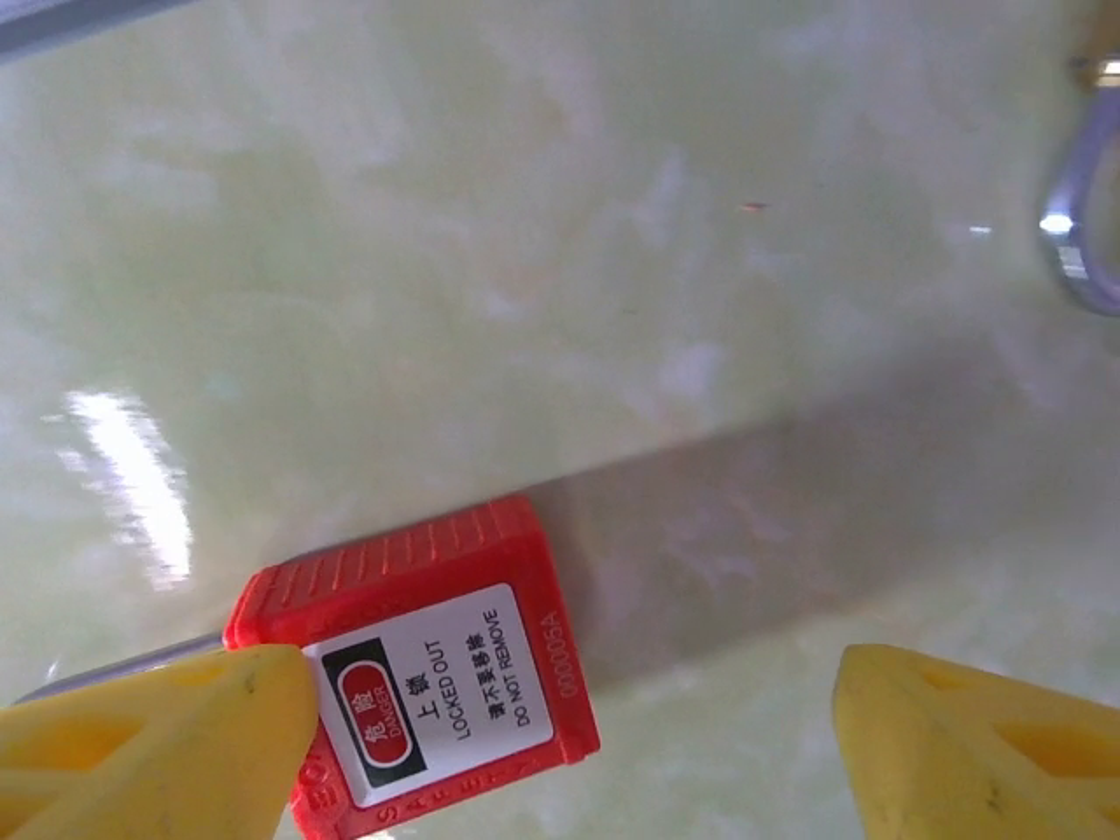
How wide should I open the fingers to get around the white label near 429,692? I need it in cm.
3.0
